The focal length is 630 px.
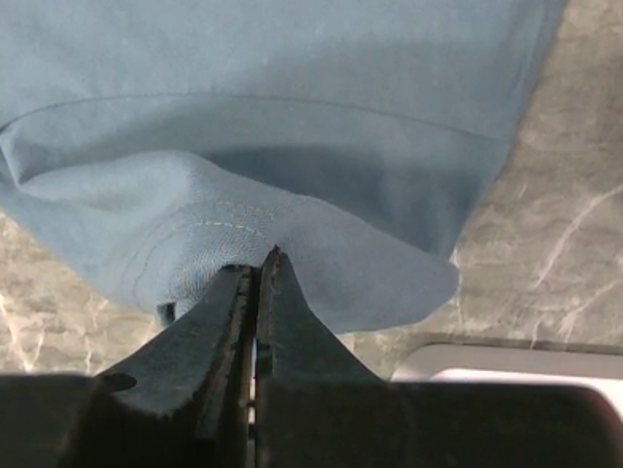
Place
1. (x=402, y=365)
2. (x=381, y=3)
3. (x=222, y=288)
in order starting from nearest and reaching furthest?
(x=222, y=288)
(x=381, y=3)
(x=402, y=365)

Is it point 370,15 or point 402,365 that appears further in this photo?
point 402,365

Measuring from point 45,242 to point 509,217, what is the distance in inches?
7.64

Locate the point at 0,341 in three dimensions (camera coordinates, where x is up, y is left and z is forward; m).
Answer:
(-0.050, 0.145, 0.288)

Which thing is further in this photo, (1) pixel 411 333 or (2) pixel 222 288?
(1) pixel 411 333

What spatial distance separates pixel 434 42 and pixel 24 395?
8.80 inches

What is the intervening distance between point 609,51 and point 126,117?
0.614ft

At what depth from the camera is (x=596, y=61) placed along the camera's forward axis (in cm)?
23.5

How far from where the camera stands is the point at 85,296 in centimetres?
27.8

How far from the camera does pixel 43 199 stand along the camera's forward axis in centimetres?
25.2

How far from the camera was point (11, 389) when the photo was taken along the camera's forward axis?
33 mm

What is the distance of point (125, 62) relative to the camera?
237 millimetres

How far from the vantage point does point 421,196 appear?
0.837 ft

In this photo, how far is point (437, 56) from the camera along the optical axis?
23.4 cm

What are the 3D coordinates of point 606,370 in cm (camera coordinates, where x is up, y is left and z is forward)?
(-5.6, -12.1, 26.8)

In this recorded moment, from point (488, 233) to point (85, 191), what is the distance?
0.16m

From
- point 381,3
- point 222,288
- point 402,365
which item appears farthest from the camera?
point 402,365

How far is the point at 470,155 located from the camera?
0.815 feet

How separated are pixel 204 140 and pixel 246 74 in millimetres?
32

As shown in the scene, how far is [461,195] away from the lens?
0.25m

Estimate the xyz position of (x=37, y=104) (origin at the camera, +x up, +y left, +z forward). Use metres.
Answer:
(0.052, 0.111, 0.244)

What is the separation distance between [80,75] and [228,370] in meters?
0.19

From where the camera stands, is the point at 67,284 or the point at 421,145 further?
the point at 67,284
